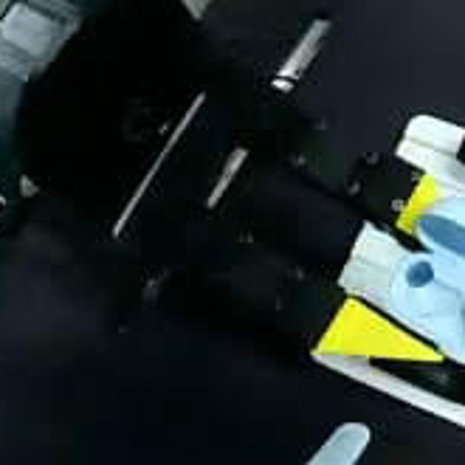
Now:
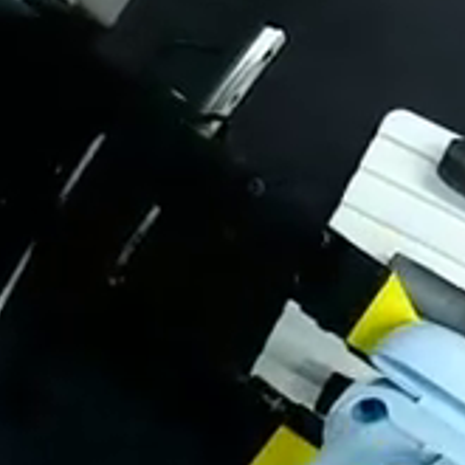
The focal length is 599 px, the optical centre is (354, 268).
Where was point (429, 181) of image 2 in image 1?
[451, 170]
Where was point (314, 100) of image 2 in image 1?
[347, 114]
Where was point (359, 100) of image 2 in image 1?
[385, 110]
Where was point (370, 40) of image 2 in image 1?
[390, 63]
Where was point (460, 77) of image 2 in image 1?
out of view
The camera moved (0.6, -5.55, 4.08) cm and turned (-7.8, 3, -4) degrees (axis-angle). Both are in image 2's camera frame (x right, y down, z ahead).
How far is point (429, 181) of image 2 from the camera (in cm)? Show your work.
In image 1: (451, 170)
Lens distortion: small
Corrected for the turn = (451, 170) rotated by (7.8, -3, 4) degrees = (431, 91)
Parallax in y = 91 - 181 = -90 px
Pixels from centre = 91 - 268 = -177 px
Depth = (focal length * move down - pixels from centre * move ahead) / parallax = (599 * (-5.55) - (-177) * 4.08) / (-90) = (-3324.45 - (-722.16)) / (-90) = -2602.29 / (-90) = 28.9 cm
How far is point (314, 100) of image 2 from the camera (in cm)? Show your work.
In image 1: (347, 114)
Lens distortion: too large to triangulate
Depth ≈ 29.9 cm
